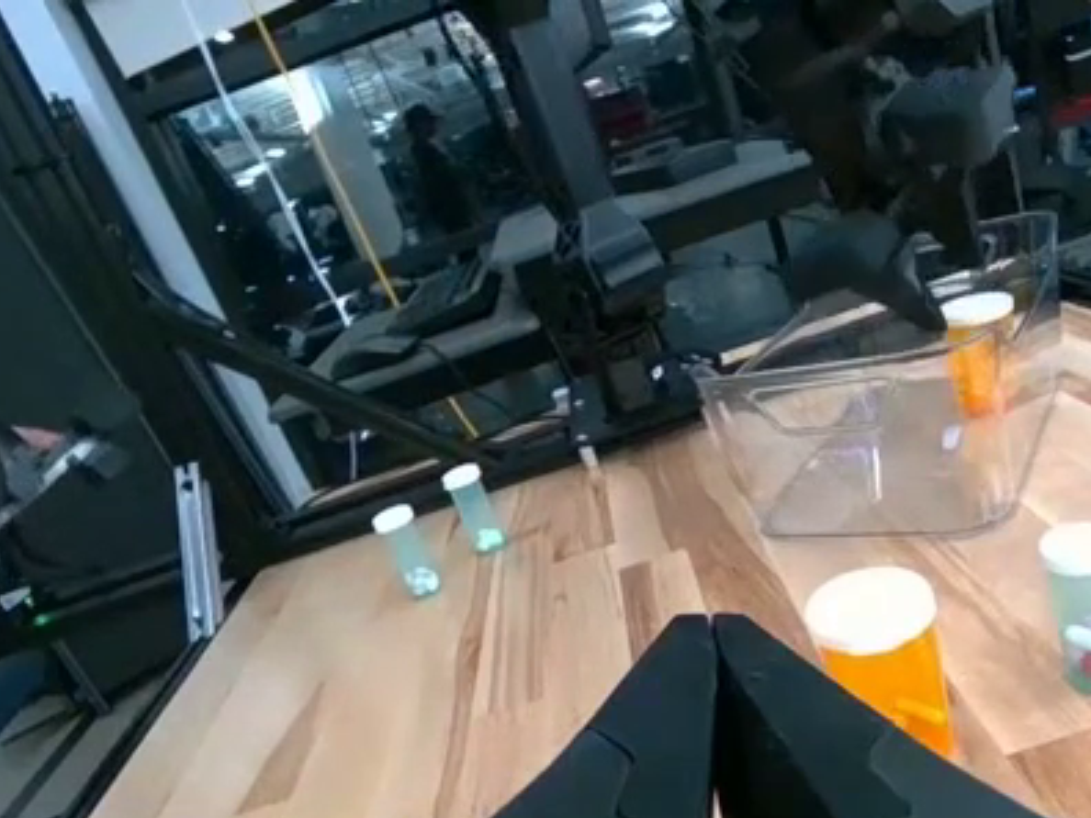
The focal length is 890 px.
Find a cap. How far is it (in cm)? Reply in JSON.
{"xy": [871, 607], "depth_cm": 31.9}
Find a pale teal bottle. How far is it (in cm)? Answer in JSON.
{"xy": [1078, 546], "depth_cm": 31.8}
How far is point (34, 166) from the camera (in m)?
0.639
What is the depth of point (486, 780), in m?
0.403
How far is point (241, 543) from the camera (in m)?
0.757
